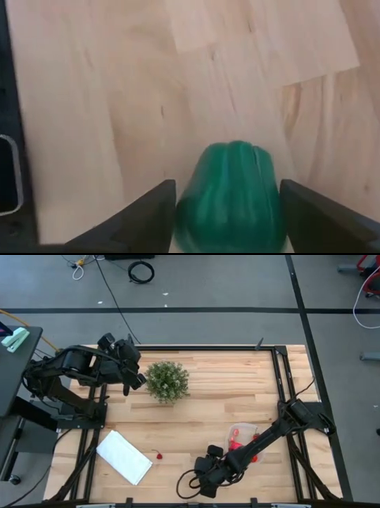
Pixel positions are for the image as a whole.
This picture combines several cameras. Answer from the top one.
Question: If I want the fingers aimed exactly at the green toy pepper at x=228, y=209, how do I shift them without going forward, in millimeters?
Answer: left by 2 mm / down by 2 mm

